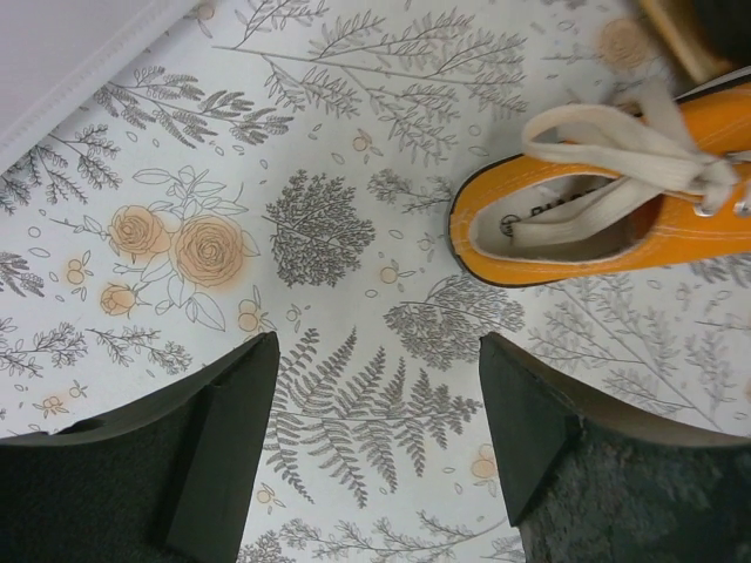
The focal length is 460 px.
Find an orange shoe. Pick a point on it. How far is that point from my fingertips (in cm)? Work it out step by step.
Where the fingertips would meet: at (377, 344), depth ≈ 14.9 cm
Orange shoe: at (629, 196), depth ≈ 18.8 cm
Ahead = object depth − fingertip depth = 18.8 − 14.9 = 3.9 cm
Right of the fingertips ≈ 10.4 cm
Down from the fingertips ≈ -5.6 cm
Straight-line distance = √(ahead² + right² + down²) = √(3.9² + 10.4² + (-5.6)²) = 12.4 cm
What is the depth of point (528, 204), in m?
0.231
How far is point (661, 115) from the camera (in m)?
0.190
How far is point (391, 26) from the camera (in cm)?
24.3
